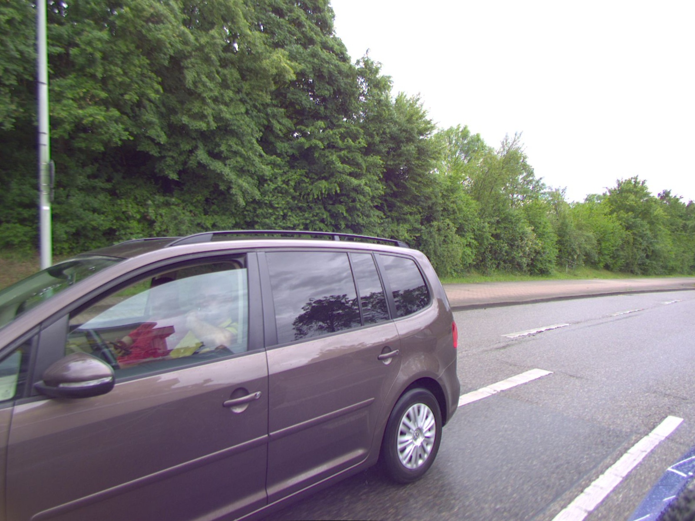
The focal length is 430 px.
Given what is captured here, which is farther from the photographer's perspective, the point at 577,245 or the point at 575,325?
the point at 577,245

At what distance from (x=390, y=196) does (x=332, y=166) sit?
477 cm

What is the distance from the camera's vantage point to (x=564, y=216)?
35383 mm

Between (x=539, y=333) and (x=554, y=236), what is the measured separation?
26267 millimetres

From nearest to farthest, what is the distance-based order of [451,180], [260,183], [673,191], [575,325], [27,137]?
[575,325] < [27,137] < [260,183] < [451,180] < [673,191]

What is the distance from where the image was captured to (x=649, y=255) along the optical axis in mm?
45200

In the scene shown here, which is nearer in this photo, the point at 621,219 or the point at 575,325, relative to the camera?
the point at 575,325

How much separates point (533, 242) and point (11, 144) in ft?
91.1

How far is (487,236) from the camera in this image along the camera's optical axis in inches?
1001

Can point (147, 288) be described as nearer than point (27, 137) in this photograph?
Yes

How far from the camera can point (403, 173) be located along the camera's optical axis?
21611mm

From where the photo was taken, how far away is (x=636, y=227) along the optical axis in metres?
42.0

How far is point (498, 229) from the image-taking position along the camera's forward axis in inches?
1042

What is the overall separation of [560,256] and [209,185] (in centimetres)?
2950

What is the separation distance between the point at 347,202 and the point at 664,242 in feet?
149

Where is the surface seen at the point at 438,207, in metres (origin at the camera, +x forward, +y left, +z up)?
(23.30, -4.90, 2.74)

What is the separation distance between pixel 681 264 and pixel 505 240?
37.2 metres

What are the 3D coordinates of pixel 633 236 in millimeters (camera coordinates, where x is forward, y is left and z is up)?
(40789, -26542, 2127)

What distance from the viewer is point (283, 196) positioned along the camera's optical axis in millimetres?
16947

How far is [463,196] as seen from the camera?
78.4 ft

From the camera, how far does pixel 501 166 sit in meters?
28.4

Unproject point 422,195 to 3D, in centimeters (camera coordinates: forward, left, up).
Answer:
(2345, -406, 339)

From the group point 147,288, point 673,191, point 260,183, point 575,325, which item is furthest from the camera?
point 673,191
